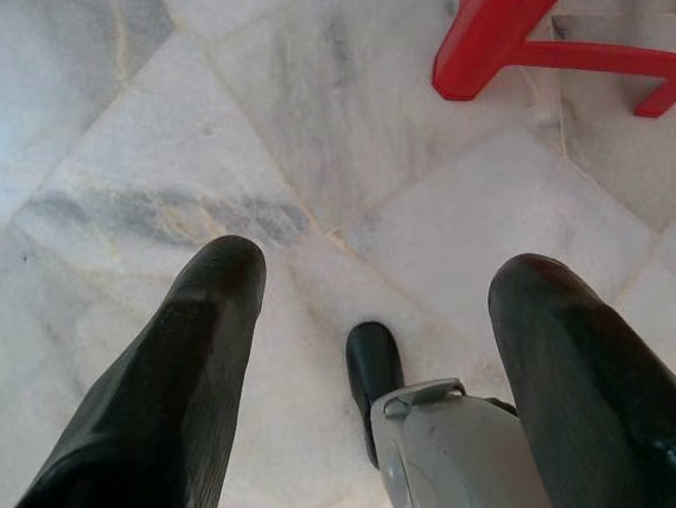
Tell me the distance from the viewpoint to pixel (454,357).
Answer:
66.6 cm.
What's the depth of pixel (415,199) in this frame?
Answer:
68.1 cm.
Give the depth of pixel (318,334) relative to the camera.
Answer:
66.6 cm.
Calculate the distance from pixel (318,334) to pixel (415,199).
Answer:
23.1 cm.
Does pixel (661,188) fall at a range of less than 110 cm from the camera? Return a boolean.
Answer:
True
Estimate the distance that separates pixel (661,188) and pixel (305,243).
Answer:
52.0 cm.
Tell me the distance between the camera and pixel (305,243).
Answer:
67.5 cm.
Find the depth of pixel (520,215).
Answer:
68.3 cm.
